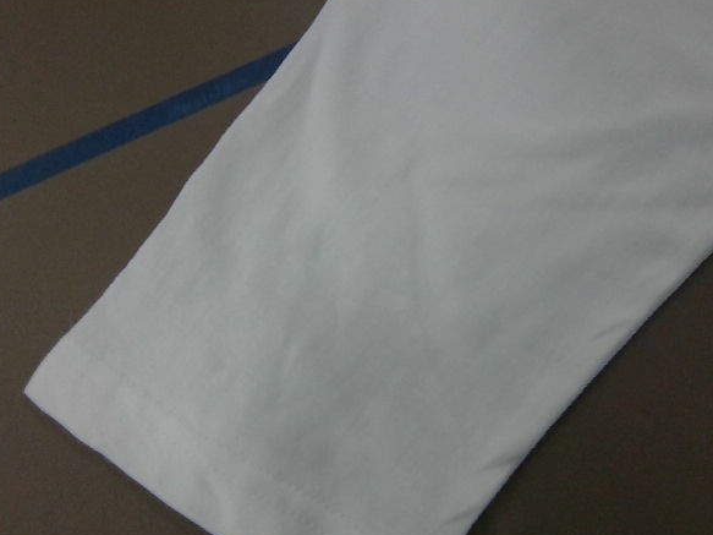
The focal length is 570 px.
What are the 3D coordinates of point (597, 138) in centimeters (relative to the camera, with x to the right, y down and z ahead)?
(7.8, -4.2, 18.3)

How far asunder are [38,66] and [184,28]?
2.17 inches

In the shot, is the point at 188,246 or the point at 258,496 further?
the point at 188,246

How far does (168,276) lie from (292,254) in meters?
0.041

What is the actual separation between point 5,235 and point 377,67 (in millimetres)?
138

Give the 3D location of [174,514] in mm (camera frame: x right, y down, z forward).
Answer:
(-52, 71, 164)

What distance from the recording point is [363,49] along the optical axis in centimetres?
20.0

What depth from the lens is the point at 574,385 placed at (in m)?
0.165

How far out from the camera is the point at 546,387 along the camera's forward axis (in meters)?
0.165

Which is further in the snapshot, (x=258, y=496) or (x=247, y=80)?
(x=247, y=80)

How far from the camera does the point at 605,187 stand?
0.587 ft

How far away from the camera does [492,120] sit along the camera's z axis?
0.618 ft

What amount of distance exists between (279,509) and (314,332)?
5.1 cm

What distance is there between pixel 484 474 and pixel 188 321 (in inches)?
3.92

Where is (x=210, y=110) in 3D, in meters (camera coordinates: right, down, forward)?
(-0.051, -0.055, 0.198)

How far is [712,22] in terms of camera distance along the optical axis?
191 mm

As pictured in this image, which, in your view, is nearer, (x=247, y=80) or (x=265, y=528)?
(x=265, y=528)

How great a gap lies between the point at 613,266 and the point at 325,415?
9.8cm

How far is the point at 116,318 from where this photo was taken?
0.593ft

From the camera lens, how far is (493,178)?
0.600 ft

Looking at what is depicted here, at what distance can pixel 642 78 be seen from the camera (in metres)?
0.188
